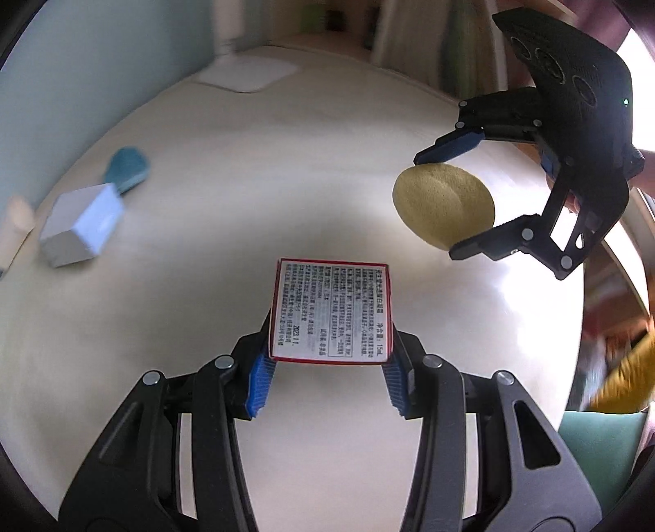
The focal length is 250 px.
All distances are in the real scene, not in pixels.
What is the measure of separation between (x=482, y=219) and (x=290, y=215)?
0.508ft

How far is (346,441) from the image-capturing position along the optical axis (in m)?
0.14

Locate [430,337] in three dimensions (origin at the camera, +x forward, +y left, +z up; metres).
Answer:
(0.179, -0.079, -0.059)

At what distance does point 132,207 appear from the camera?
0.664ft

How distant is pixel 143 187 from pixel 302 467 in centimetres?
30.0

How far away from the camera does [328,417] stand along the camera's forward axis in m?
0.15

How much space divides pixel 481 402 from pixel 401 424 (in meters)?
0.11

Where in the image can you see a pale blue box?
(83, 225)

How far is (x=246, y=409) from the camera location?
0.214ft

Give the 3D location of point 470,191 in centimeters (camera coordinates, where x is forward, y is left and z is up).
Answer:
(16.9, -11.1, 5.4)

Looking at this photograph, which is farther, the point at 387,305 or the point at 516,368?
the point at 516,368

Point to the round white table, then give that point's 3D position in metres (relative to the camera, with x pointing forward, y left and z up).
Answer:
(286, 184), at (0.226, 0.039, 0.071)

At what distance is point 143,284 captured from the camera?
170 mm

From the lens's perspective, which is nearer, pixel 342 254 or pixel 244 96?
pixel 342 254

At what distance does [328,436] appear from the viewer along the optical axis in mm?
142

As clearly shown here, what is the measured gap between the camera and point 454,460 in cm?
4.0

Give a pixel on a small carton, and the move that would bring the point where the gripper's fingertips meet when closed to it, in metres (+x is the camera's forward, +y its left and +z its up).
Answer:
(331, 310), offset (-0.037, -0.002, 0.016)

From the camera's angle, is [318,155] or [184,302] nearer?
[184,302]

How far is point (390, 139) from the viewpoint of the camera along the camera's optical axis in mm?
272

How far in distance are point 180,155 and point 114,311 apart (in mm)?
180
